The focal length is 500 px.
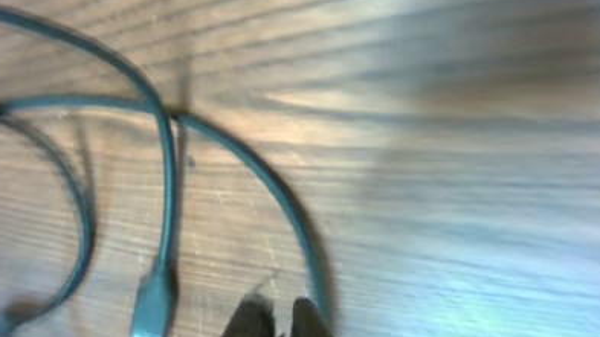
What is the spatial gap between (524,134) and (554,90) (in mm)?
12

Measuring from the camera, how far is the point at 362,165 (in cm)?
13.7

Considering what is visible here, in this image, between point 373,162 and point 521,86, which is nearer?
point 521,86

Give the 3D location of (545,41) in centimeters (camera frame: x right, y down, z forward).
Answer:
(5.5, -2.8, 11.0)

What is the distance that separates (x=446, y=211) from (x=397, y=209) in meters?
0.013

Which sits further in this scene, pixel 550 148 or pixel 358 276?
pixel 358 276

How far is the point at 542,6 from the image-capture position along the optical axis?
0.108 metres

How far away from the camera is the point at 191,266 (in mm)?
176

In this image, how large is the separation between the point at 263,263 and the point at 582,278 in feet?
0.295

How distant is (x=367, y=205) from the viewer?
140mm

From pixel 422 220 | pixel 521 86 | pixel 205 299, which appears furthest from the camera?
pixel 205 299

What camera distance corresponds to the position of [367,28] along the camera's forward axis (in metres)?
0.125

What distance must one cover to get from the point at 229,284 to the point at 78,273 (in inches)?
2.97

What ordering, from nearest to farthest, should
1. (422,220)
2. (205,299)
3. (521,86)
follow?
(521,86), (422,220), (205,299)

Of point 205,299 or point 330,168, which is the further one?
point 205,299

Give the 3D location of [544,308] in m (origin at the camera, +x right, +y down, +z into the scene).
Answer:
(0.062, 0.036, 0.129)

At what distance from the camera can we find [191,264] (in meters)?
0.176

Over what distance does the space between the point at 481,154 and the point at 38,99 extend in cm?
15.7

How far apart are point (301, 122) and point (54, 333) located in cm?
16.6

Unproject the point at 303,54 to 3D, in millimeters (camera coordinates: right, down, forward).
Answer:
(1, -31, 134)

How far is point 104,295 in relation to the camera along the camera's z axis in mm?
202

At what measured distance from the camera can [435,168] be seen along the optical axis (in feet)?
0.423

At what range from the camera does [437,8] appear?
117mm
